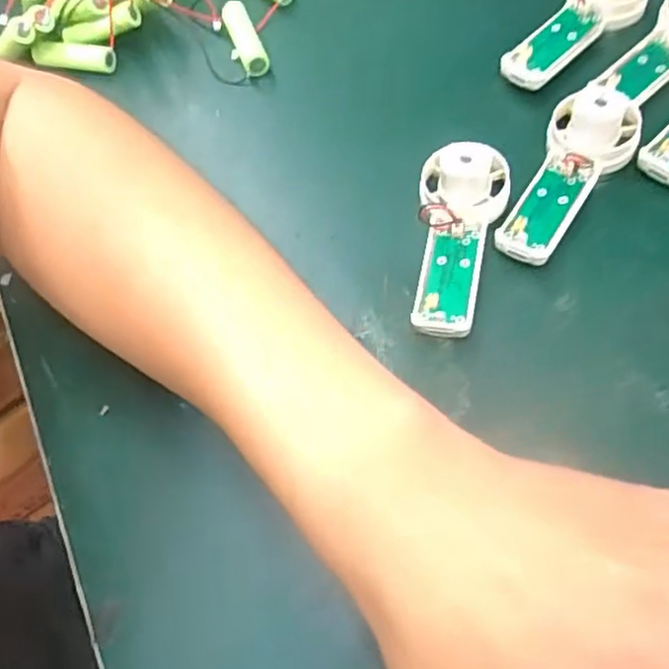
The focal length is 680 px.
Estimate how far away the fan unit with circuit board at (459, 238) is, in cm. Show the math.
Edges: (467, 141), (455, 338)
Actual span ~ 8.5 cm
Span in pixels = sqrt((467 - 455)**2 + (338 - 141)**2) = 197 px
Depth = focal length * actual span / span in pixels = 680 * 8.5 / 197 = 29.3 cm
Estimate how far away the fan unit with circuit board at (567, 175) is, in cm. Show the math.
Edges: (614, 89), (527, 264)
Actual span ~ 8.7 cm
Span in pixels = sqrt((614 - 527)**2 + (264 - 89)**2) = 195 px
Depth = focal length * actual span / span in pixels = 680 * 8.7 / 195 = 30.3 cm
